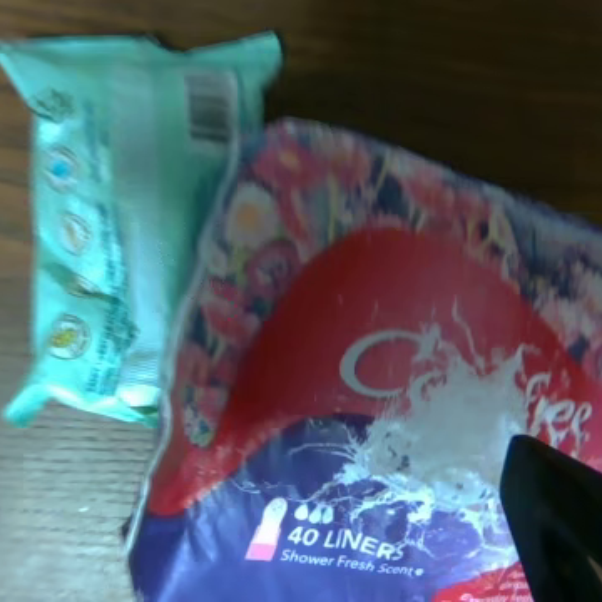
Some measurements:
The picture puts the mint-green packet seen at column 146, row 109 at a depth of 15.3 cm.
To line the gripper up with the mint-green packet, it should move 2.5 cm to the left and 5.6 cm up.
